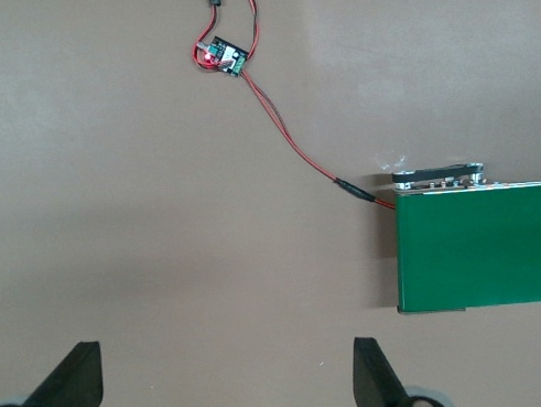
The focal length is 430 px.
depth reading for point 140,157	56.9 cm.
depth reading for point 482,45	55.1 cm.
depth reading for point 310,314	61.4 cm.
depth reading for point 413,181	51.6 cm.
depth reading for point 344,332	62.0 cm.
